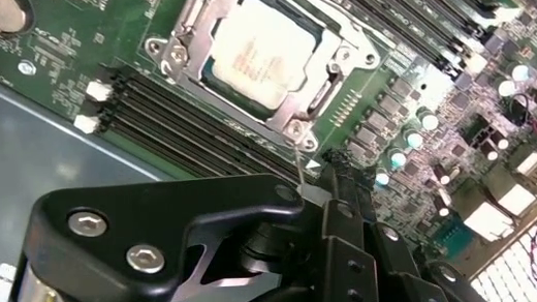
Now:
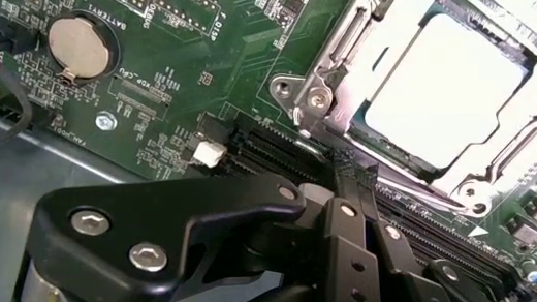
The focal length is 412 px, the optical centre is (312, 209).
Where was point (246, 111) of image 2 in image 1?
[130, 63]
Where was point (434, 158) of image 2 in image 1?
[266, 102]
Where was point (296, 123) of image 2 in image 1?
[164, 72]
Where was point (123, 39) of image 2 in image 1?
[36, 6]
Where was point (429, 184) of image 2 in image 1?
[265, 123]
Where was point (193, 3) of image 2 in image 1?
out of view
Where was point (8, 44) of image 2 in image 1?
out of view
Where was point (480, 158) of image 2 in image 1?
[299, 103]
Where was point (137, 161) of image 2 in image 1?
[53, 101]
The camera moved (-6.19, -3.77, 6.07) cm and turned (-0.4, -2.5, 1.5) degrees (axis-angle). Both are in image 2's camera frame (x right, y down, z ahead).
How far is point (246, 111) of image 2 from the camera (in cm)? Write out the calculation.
In image 1: (130, 63)
Lens distortion: small
With the camera's turn undone = (130, 63) rotated by (0.4, 2.5, -1.5) degrees = (147, 67)
Parallax in x = 147 - 246 = -99 px
Pixels from centre = 147 - 312 = -165 px
Depth = (focal length * move right - pixels from centre * move ahead) / parallax = (412 * (-6.19) - (-165) * 6.07) / (-99) = (-2550.28 - (-1001.55)) / (-99) = -1548.73 / (-99) = 15.6 cm
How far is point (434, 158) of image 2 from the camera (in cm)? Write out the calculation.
In image 1: (266, 102)
Lens distortion: small
With the camera's turn undone = (266, 102) rotated by (0.4, 2.5, -1.5) degrees = (281, 100)
Parallax in x = 281 - 434 = -153 px
Pixels from centre = 281 - 312 = -31 px
Depth = (focal length * move right - pixels from centre * move ahead) / parallax = (412 * (-6.19) - (-31) * 6.07) / (-153) = (-2550.28 - (-188.17)) / (-153) = -2362.11 / (-153) = 15.4 cm
